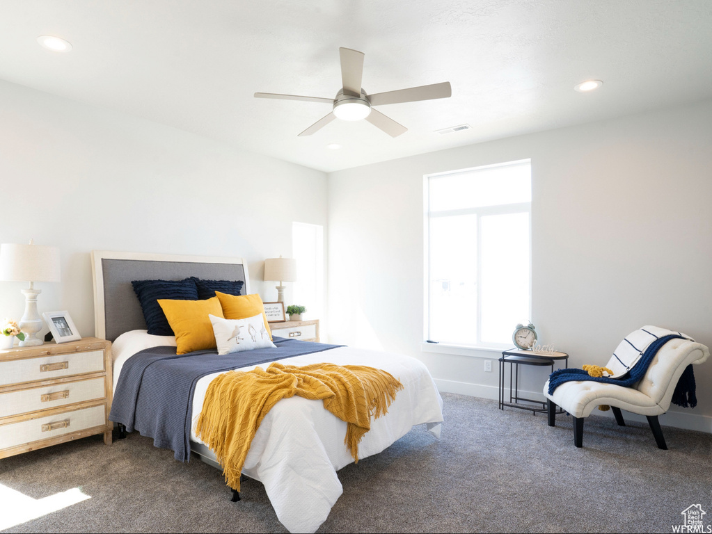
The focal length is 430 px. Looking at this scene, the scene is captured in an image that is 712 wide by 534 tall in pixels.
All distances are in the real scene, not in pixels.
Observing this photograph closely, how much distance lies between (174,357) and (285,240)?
2507mm

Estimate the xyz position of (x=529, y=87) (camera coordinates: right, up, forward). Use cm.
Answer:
(131, 135, 327)

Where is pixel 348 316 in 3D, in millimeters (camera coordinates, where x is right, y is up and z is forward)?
(-99, -646, 5641)

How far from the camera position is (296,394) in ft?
7.48

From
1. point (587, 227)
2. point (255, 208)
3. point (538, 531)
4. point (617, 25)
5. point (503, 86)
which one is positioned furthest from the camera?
point (255, 208)

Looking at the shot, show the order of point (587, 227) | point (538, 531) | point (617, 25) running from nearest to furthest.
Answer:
point (538, 531), point (617, 25), point (587, 227)

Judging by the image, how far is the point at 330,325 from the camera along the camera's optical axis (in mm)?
5797

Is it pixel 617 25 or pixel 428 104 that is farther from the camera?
pixel 428 104

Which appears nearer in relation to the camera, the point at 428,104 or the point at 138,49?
the point at 138,49

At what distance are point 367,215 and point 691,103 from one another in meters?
3.32

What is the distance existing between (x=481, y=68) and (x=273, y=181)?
2886mm

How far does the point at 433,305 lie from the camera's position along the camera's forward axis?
511cm

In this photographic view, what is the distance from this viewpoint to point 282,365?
9.13ft

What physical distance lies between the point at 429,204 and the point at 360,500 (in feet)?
11.6

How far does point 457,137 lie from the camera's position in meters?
4.43

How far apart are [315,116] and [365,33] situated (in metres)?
1.37

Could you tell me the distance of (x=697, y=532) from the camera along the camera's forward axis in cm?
207

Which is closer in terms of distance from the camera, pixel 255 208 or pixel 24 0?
pixel 24 0

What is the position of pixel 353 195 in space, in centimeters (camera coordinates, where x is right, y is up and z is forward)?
(-3, 93, 562)

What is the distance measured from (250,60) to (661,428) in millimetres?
4161

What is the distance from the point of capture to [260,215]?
502cm

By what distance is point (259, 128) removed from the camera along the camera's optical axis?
4156 mm

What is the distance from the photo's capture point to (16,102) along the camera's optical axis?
3189mm
